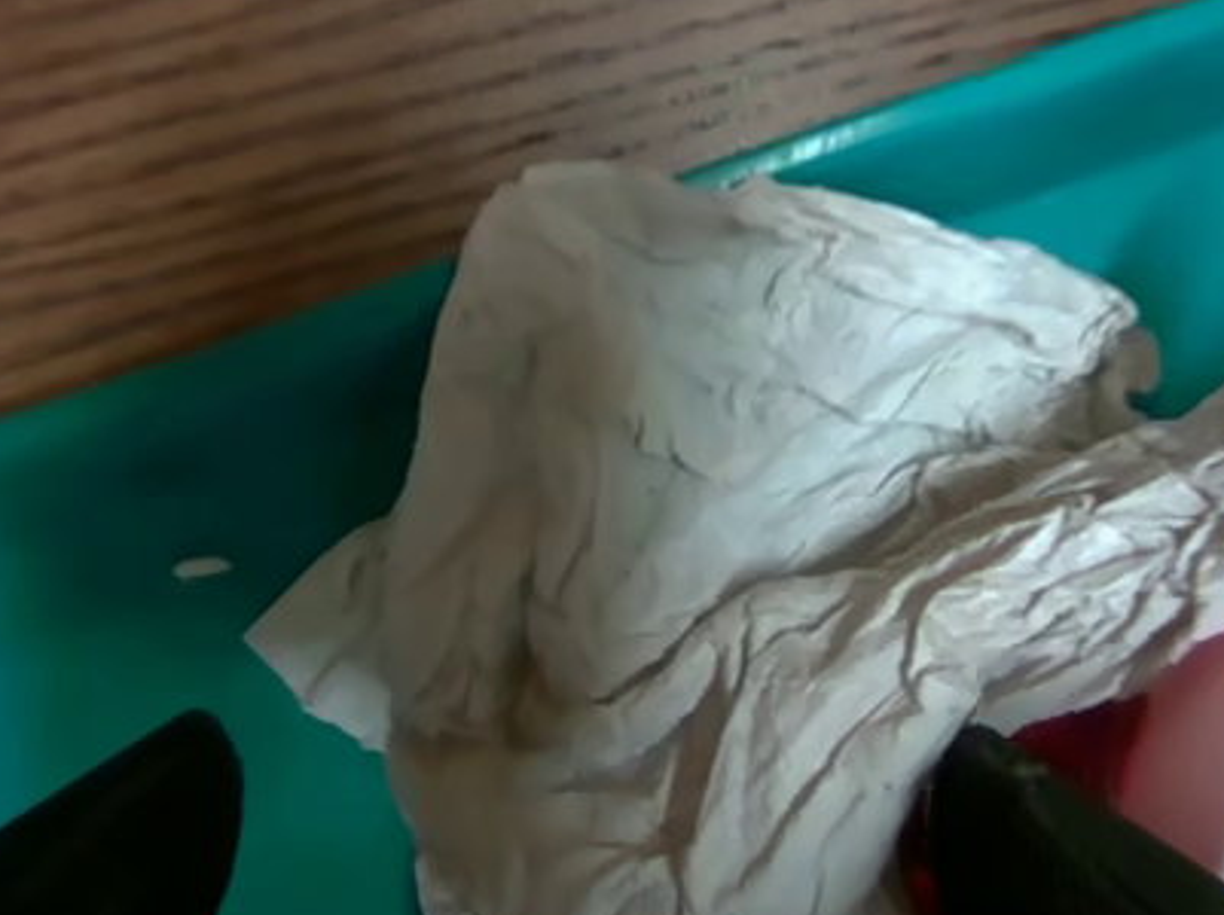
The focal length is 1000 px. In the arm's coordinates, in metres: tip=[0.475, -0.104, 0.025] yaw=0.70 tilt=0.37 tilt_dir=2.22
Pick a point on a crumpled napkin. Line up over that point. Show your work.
Crumpled napkin: at (773, 535)
Spot straight below the gripper: (579, 766)
Error right in the image ≈ 0.018 m
Error up in the image ≈ 0.024 m
Image right, in the arm's axes = (cos(yaw), sin(yaw)) = (cos(0.70), sin(0.70)) = (0.765, 0.644)
Image up, in the arm's axes = (-sin(yaw), cos(yaw)) = (-0.644, 0.765)
Move = error right · image right + error up · image up = 0.018 · (0.765, 0.644) + 0.024 · (-0.644, 0.765) = (-0.002, 0.030) m
New position = tip + move = (0.475, -0.104) + (-0.002, 0.030) = (0.473, -0.074) m
Length of the move = √((-0.002)² + 0.030²) = 0.030 m
Lined up before moving (within 0.02 m)? 0.030 ≥ 0.02, so no
